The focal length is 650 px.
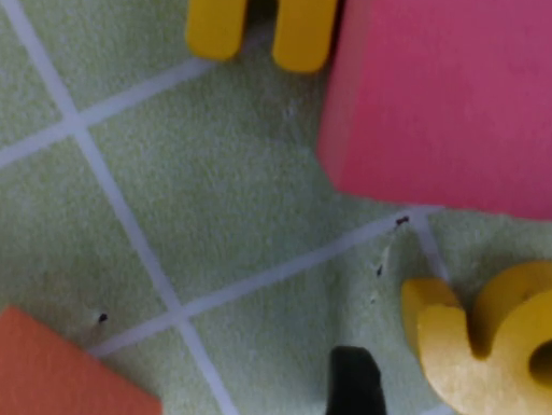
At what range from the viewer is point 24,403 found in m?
0.097

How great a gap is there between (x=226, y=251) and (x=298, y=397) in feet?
0.110

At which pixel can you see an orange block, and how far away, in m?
(20, 402), 0.097 m

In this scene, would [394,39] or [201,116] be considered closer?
[394,39]

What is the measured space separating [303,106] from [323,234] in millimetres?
24

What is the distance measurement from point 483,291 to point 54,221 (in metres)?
0.081

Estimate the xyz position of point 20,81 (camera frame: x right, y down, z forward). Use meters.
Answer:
(-0.045, -0.022, 0.116)

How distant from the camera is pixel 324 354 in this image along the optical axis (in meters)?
0.127

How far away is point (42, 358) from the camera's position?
0.109m

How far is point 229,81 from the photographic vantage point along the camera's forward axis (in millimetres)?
117

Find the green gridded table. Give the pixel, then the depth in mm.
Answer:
(234, 213), 122 mm

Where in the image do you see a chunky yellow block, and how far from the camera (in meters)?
(307, 21), 0.102 meters

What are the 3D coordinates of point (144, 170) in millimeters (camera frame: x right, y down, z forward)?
(-24, -7, 120)

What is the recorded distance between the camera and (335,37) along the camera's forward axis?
0.105m

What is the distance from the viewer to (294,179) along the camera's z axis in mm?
121

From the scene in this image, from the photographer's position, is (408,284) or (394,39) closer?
(394,39)

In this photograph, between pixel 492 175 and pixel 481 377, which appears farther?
pixel 481 377

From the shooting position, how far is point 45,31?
115 millimetres

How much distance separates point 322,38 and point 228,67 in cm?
2.1

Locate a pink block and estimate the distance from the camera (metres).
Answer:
(471,86), 0.084 metres

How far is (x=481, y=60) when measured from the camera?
0.083 meters
